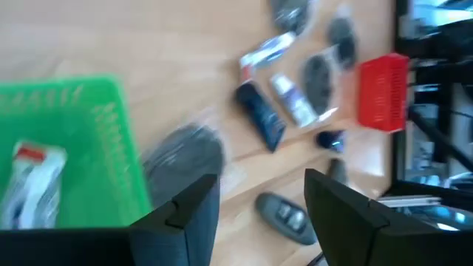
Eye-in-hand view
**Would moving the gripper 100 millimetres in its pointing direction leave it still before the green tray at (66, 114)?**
no

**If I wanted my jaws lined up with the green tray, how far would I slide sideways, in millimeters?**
left by 139

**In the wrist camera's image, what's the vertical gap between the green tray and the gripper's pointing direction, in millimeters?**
up by 10

